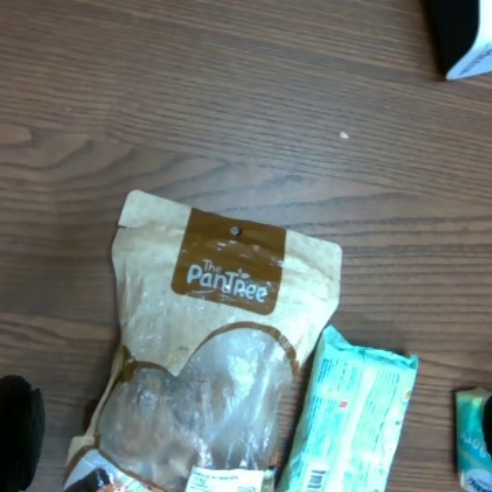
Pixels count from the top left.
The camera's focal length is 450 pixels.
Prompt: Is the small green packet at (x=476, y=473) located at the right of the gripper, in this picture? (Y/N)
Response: Y

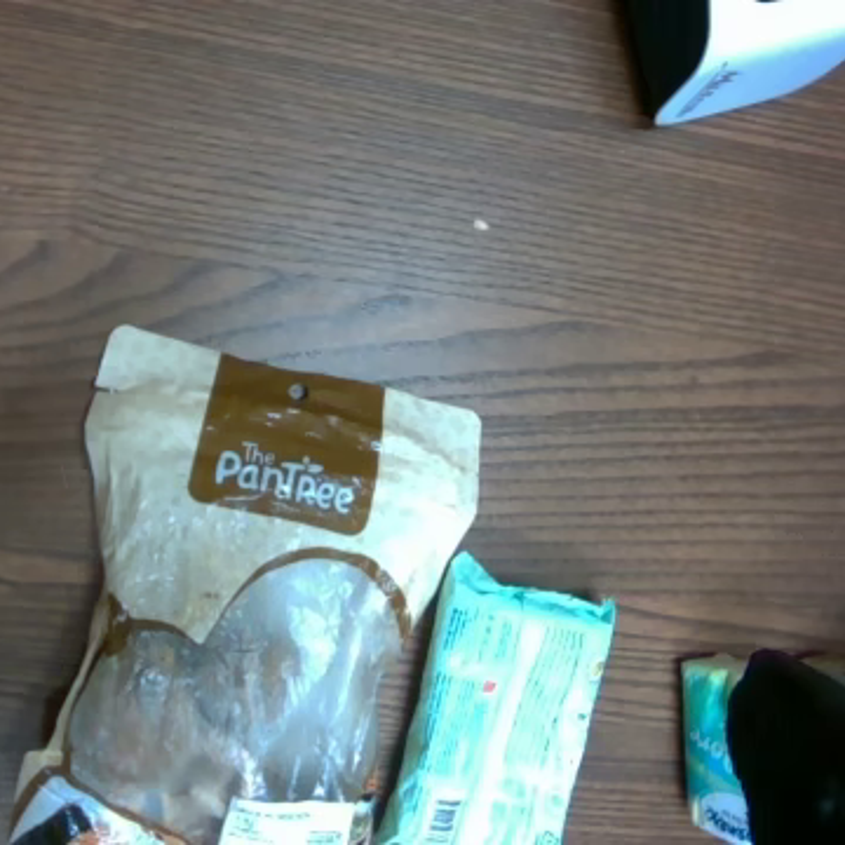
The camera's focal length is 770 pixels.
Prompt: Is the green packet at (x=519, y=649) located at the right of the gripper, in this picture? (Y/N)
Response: Y

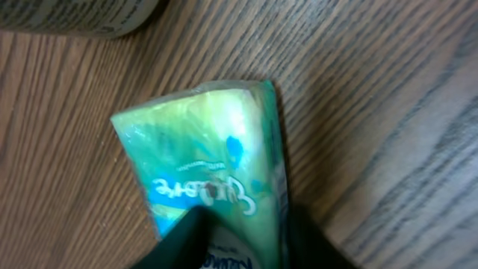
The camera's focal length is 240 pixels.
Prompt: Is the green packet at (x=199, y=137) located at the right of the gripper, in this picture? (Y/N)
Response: N

